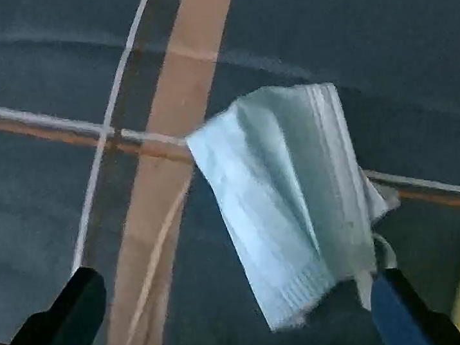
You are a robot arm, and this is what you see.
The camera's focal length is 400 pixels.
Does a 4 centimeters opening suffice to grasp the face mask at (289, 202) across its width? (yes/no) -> no
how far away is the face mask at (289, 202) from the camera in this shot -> Looks like 14.6 centimeters.
